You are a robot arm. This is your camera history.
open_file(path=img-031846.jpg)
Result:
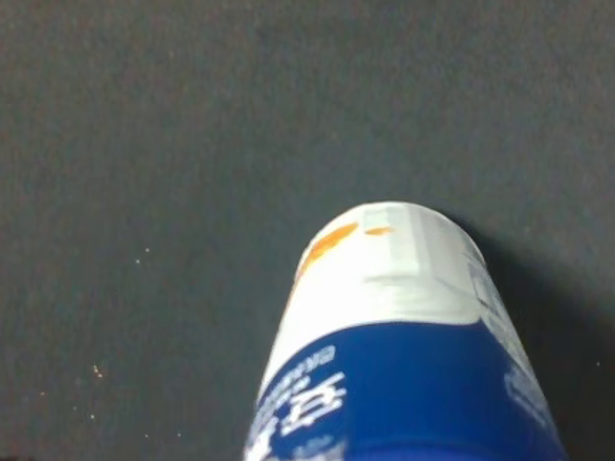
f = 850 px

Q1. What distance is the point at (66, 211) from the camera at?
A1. 9.2 inches.

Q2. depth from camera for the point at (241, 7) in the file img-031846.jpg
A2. 8.6 inches.

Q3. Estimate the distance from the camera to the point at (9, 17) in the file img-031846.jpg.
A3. 8.8 inches.

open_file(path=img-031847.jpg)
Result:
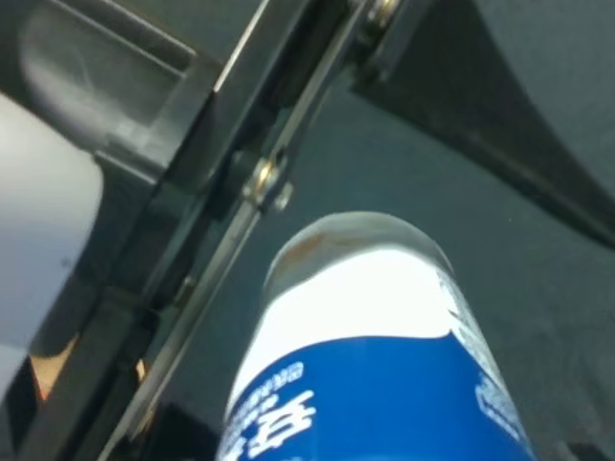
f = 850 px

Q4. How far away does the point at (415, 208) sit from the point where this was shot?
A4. 19.1 inches.

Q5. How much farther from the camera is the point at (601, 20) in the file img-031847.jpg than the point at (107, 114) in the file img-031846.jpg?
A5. 9.6 inches.

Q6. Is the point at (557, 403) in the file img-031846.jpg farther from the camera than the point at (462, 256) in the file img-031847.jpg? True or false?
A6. False.

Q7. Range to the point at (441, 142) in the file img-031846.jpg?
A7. 8.8 inches.

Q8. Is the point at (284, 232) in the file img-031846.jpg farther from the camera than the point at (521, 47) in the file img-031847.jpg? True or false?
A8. False.

